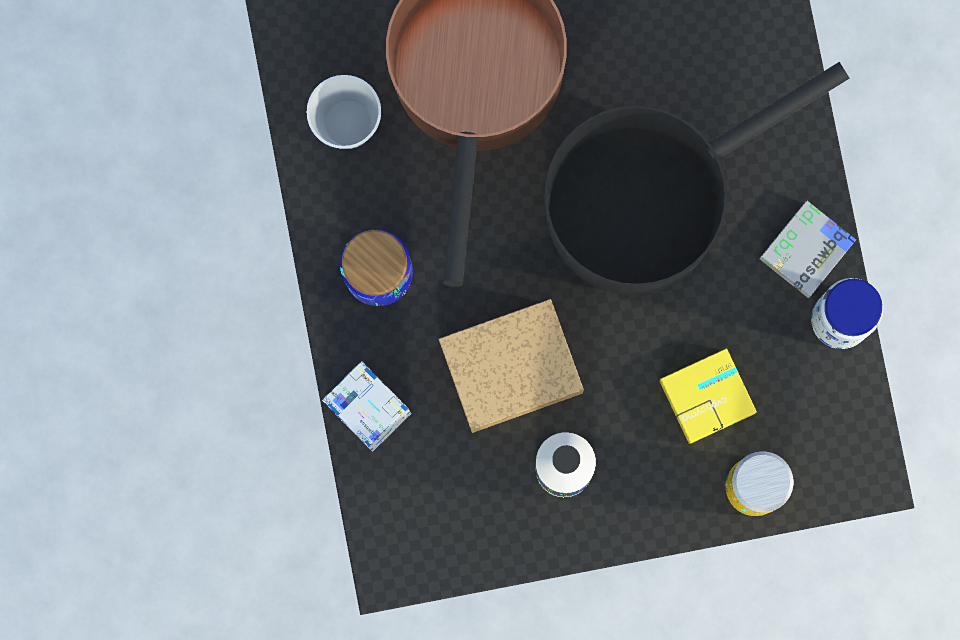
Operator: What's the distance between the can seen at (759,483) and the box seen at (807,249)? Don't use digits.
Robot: One foot
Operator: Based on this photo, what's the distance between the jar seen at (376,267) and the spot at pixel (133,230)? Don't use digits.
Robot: Four feet
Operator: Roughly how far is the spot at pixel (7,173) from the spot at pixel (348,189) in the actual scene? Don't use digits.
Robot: Three feet
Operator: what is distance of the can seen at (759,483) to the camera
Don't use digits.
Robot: Eleven feet
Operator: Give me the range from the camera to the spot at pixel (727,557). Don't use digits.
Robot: Fourteen feet
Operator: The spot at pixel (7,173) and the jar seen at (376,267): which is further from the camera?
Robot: The spot at pixel (7,173)
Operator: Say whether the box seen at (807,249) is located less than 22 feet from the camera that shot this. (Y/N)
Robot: Y
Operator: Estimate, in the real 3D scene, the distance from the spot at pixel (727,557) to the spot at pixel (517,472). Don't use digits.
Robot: Three feet
